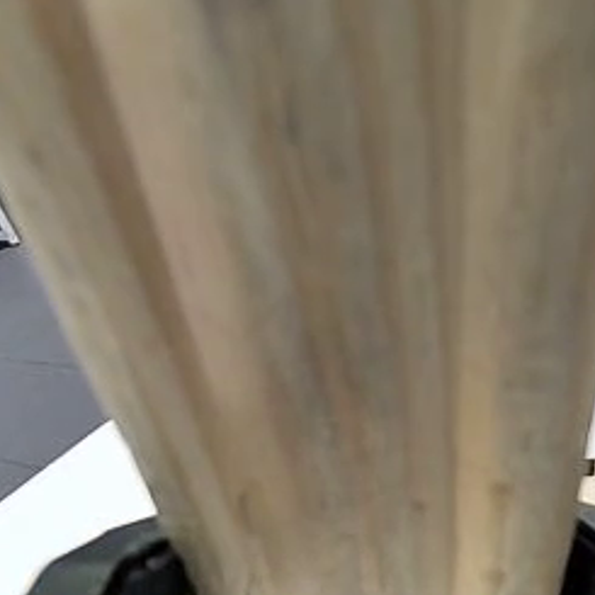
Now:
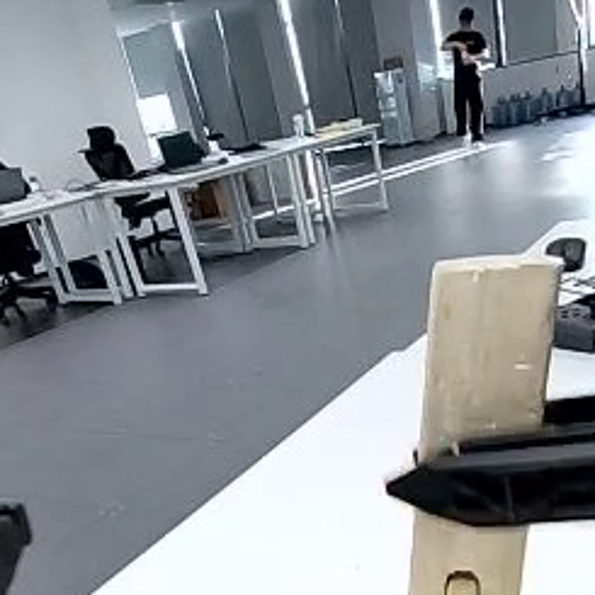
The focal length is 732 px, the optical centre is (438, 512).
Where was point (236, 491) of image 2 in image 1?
hidden
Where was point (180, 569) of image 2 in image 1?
hidden
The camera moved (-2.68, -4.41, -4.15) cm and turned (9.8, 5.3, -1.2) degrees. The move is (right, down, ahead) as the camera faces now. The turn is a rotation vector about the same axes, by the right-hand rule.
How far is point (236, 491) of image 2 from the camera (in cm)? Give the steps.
Same point in image 1: hidden, so can't triangulate
Depth ≈ 73.0 cm
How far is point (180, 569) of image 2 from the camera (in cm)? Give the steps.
Same point in image 1: hidden, so can't triangulate
Depth ≈ 60.3 cm
